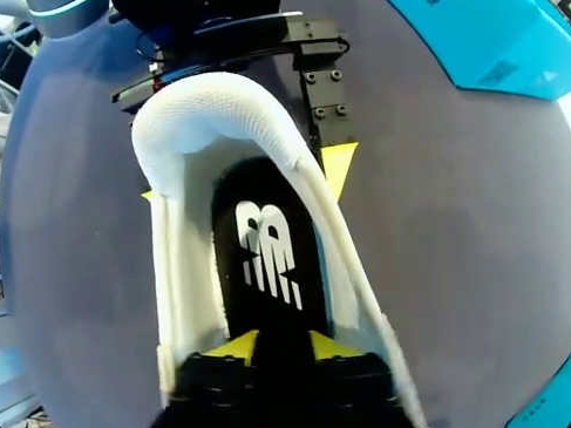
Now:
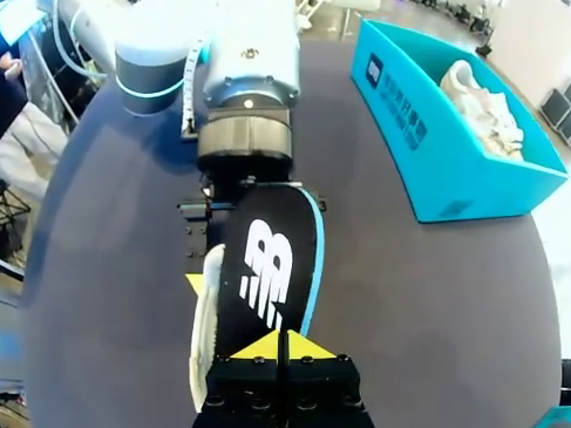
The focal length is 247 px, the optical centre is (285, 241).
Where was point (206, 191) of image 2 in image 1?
[155, 65]
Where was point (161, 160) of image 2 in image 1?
[109, 76]
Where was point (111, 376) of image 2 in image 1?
[108, 362]
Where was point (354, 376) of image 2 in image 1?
on the gripper
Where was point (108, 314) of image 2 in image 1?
[81, 285]
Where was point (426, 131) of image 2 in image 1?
out of view
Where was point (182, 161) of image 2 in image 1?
[131, 66]
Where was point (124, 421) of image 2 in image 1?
[140, 412]
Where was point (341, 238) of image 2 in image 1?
[366, 105]
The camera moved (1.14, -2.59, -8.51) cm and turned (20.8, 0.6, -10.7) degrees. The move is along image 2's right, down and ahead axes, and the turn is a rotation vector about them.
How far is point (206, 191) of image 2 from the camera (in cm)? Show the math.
Match in image 1: (155, 65)
Lens distortion: too large to triangulate
Depth ≈ 21.8 cm
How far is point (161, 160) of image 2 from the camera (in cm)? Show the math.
Match in image 1: (109, 76)
Lens distortion: too large to triangulate
Depth ≈ 32.5 cm
